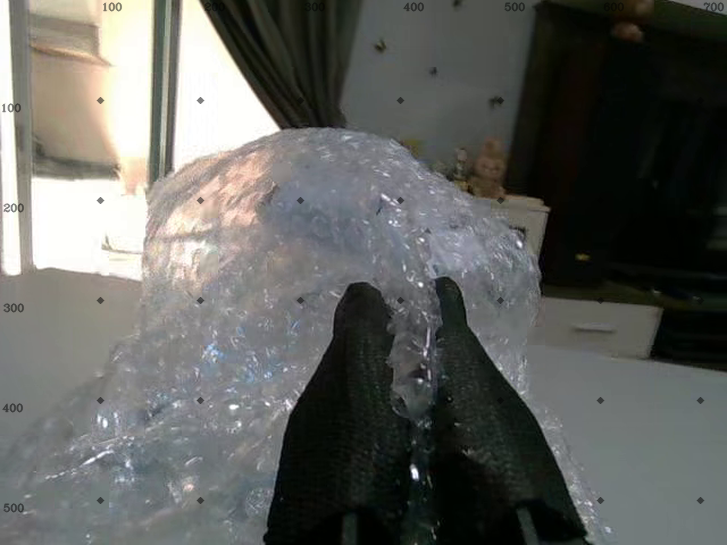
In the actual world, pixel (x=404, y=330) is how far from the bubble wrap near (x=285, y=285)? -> roughly 5.3 cm
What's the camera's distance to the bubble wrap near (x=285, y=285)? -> roughly 12.4 cm
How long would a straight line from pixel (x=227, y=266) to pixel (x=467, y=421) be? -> roughly 9.4 cm
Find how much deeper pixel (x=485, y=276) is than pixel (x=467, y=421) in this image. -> roughly 6.4 cm
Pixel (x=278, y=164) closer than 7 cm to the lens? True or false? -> false
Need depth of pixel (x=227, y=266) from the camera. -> roughly 13.5 cm
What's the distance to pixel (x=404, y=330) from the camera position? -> roughly 7.9 cm
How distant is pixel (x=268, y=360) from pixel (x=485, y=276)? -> roughly 6.2 cm
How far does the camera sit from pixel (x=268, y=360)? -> roughly 11.7 cm
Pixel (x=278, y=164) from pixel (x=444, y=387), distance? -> roughly 9.9 cm
